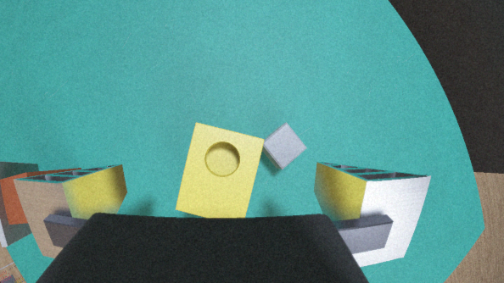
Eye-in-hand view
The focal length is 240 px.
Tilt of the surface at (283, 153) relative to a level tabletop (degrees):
0
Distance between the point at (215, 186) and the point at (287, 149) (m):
0.08
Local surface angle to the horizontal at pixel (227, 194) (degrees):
0
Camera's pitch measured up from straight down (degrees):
7
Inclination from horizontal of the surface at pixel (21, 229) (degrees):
73
